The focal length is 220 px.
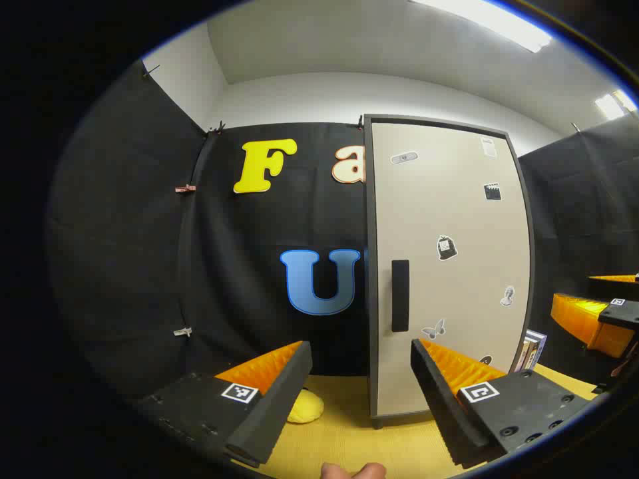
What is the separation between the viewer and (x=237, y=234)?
87.6 cm

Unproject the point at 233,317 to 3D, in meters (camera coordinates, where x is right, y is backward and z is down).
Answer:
(-0.389, -0.825, 0.378)

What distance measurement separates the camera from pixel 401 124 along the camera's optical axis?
0.392m

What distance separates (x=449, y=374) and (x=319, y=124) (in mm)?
1185

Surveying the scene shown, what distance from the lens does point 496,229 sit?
0.318 m

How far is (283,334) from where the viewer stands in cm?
81.0

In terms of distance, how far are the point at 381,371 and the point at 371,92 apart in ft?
5.005

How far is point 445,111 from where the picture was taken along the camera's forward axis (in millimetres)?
902

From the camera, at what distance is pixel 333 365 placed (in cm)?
77.5

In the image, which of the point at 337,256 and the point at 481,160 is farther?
the point at 337,256

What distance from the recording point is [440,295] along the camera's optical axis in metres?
0.330

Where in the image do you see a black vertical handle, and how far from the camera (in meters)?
[400,296], 0.324 meters

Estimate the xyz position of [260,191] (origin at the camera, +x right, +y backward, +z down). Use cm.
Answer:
(-26.6, -89.7, -23.8)

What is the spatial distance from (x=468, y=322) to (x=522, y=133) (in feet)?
5.226

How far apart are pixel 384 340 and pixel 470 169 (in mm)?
439

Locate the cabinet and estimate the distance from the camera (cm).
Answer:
(448, 266), 33.4 cm

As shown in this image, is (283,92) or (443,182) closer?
(443,182)

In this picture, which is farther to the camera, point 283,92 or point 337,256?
point 283,92

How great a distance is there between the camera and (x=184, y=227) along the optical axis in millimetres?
849
